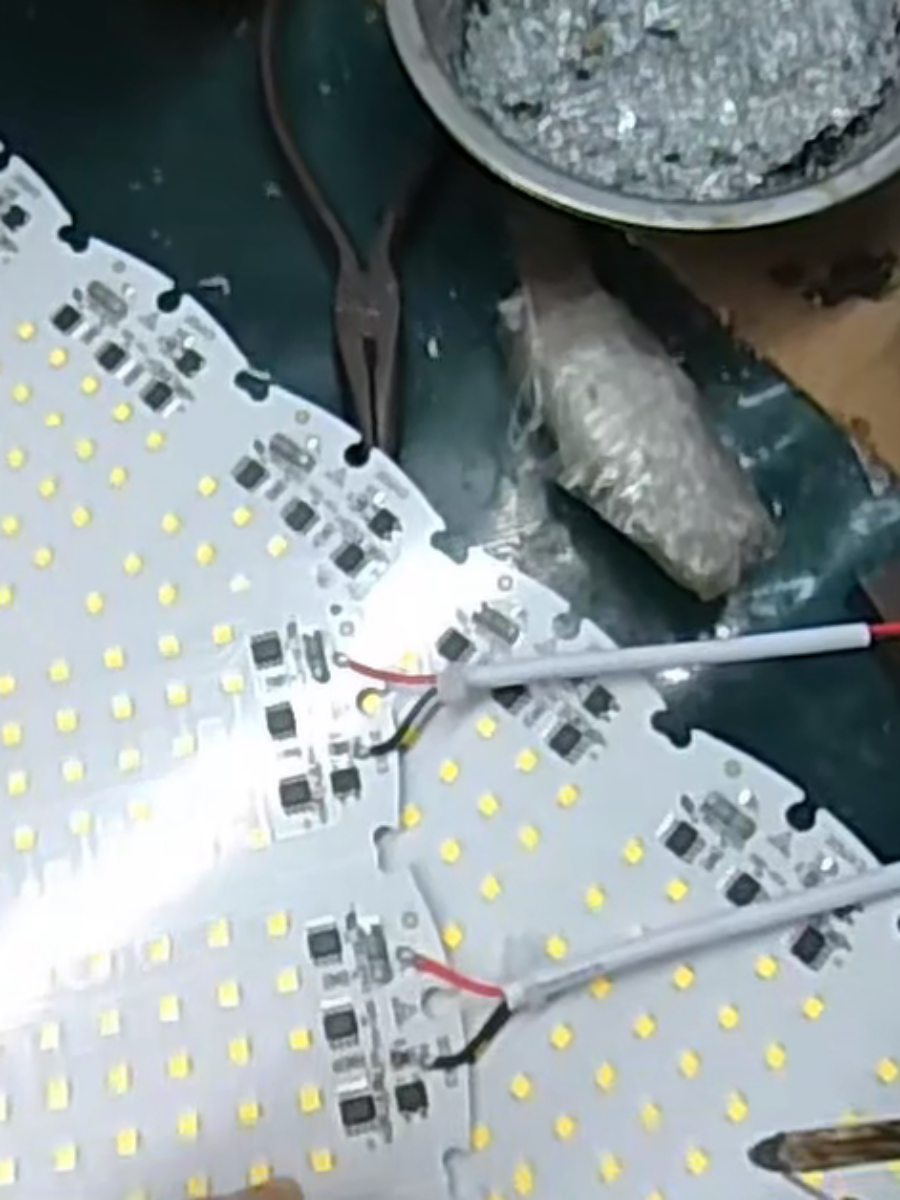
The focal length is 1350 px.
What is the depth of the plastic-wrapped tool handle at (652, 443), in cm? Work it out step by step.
Edges: (536, 287), (724, 597)
Physical size ≈ 7.7 cm
Size in the image = √((724 − 536)² + (597 − 287)²) = 363 px
Distance = focal length × physical size ÷ size in the image = 1350 × 7.7 ÷ 363 = 28.6 cm
